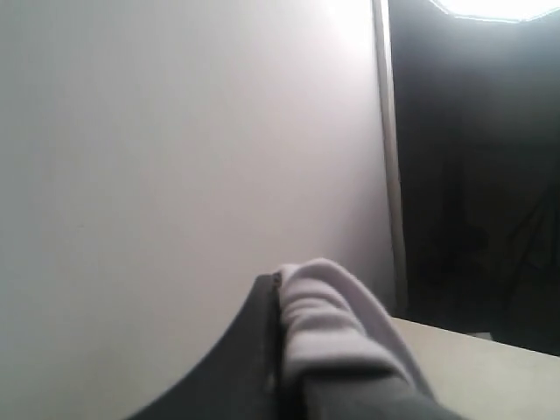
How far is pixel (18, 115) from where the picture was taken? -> I'd estimate 52.1 cm.
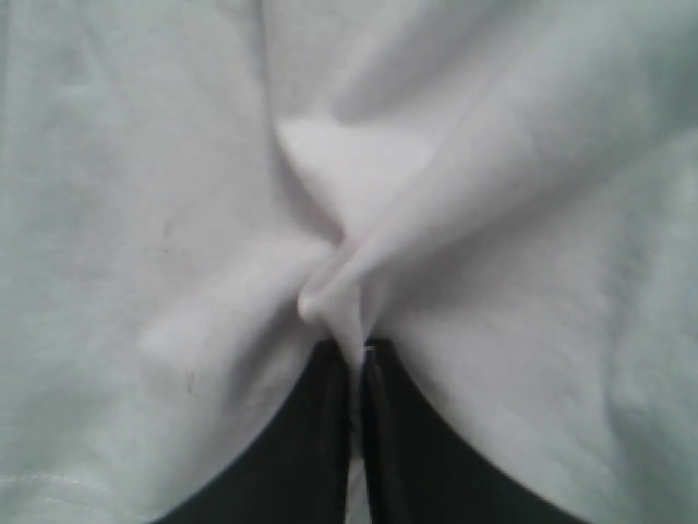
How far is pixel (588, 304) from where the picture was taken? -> I'd estimate 12.0 cm.
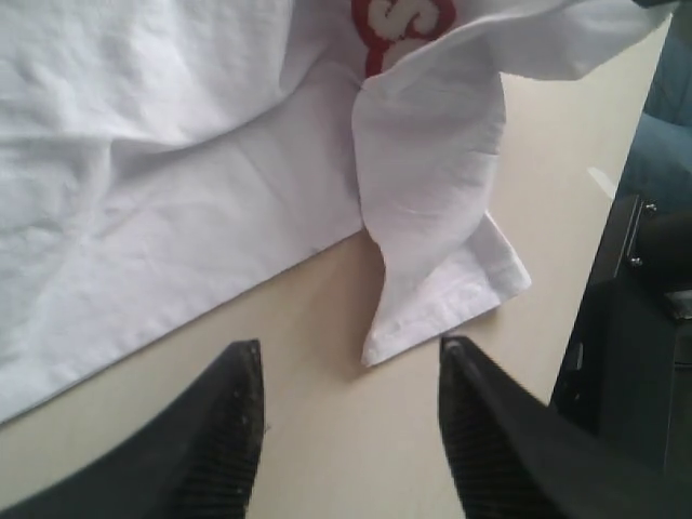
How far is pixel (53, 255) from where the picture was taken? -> I'd estimate 24.4 cm.
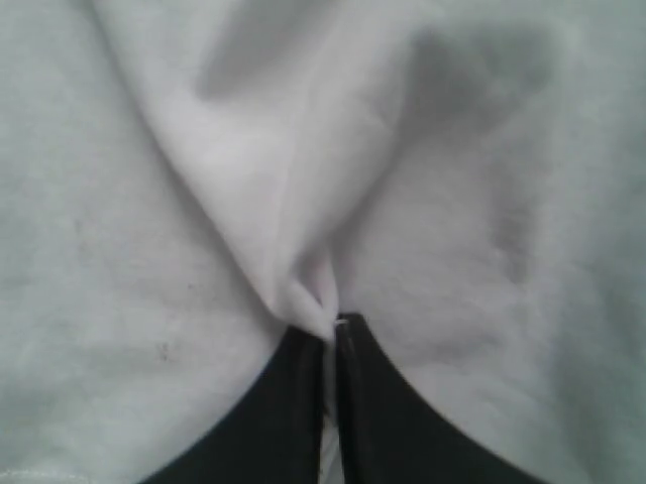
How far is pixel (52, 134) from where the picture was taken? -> I'd estimate 12.5 cm.
